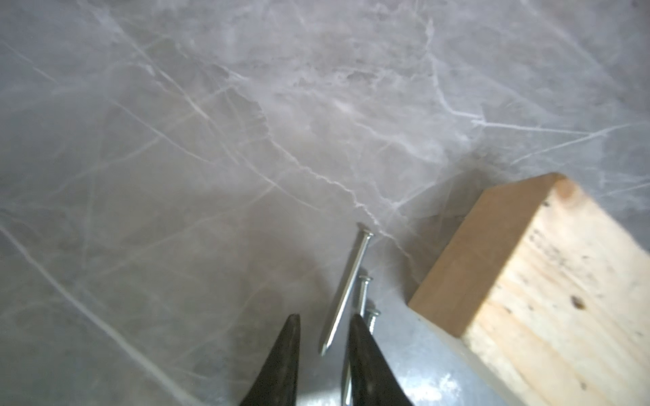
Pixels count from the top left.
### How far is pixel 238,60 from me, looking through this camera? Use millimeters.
124 mm, roughly.

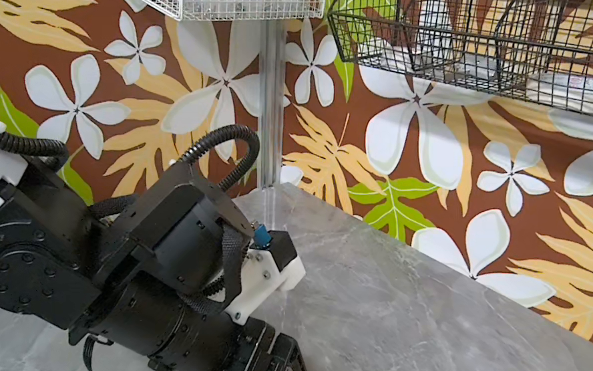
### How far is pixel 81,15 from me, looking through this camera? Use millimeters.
663 mm, roughly.

